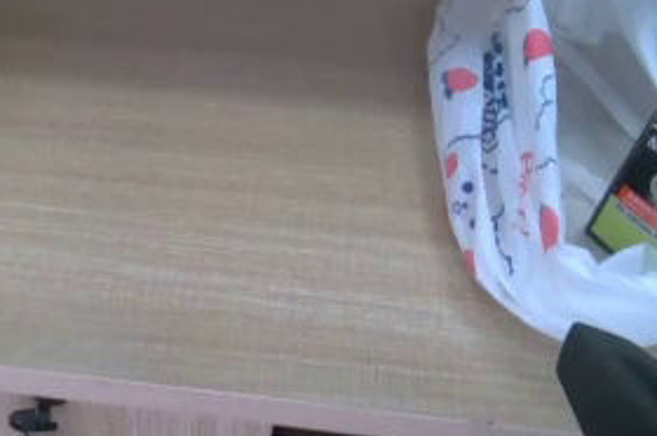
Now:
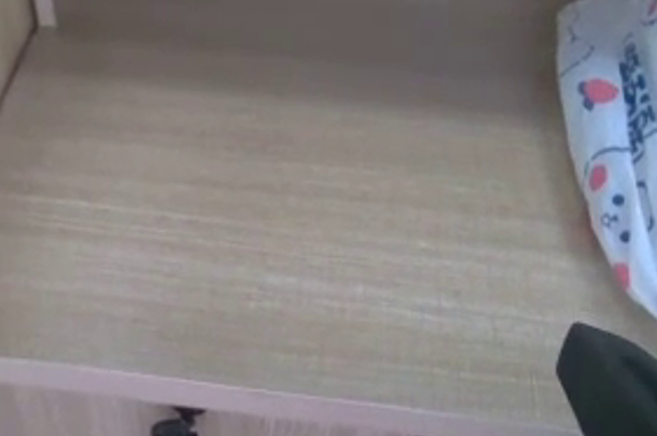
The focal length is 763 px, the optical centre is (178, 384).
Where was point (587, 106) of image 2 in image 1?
[447, 95]
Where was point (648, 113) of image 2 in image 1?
[501, 100]
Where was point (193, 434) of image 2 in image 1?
[53, 424]
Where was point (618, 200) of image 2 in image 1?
[467, 187]
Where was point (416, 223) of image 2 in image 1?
[280, 213]
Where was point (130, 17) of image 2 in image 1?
[18, 13]
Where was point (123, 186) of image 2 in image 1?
out of view
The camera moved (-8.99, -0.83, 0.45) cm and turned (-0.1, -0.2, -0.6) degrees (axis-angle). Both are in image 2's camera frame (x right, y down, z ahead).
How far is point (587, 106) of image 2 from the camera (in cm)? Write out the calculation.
Same point in image 1: (447, 95)
Lens distortion: too large to triangulate
Depth by eye ~ 52.0 cm
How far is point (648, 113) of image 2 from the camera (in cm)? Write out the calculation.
Same point in image 1: (501, 100)
Lens distortion: too large to triangulate
Depth by eye ~ 49.0 cm
